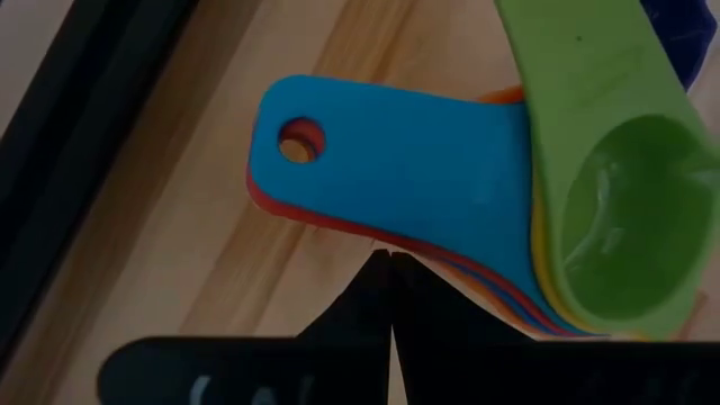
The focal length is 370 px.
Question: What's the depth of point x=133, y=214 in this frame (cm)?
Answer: 11.9

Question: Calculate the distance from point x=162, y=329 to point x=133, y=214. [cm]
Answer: 4.2

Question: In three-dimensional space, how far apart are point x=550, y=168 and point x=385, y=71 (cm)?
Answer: 7.9

